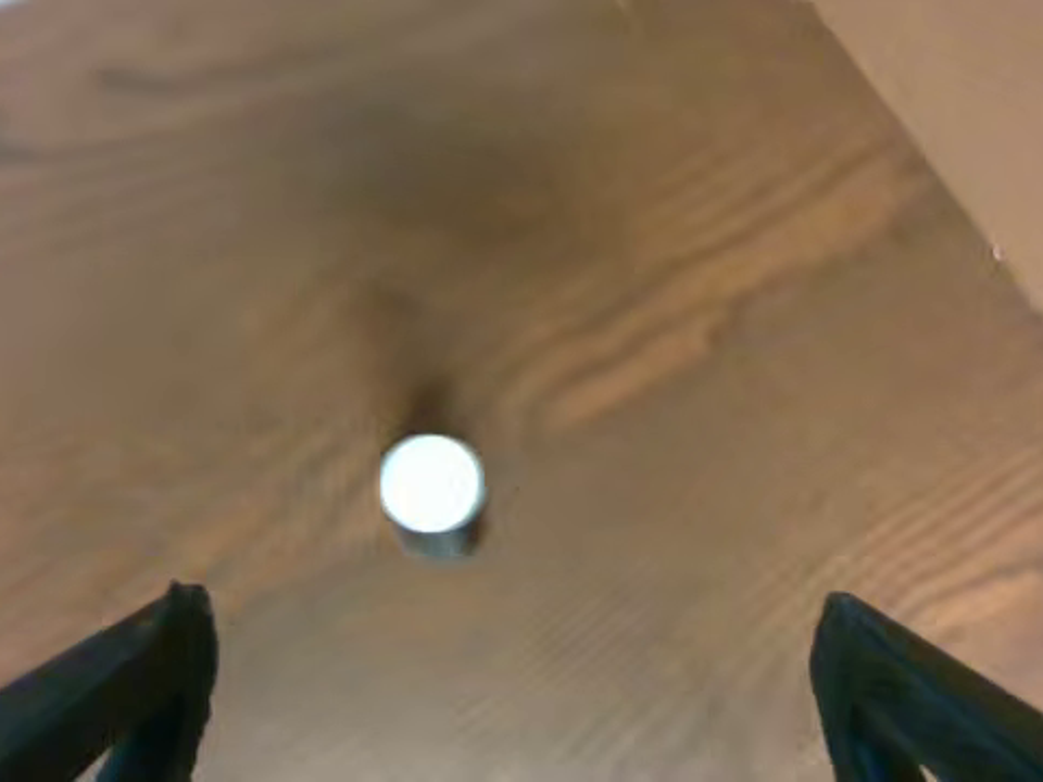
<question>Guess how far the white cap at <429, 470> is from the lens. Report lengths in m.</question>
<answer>About 0.232 meters.</answer>
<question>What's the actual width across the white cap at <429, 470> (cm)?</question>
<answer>About 3.4 centimeters.</answer>
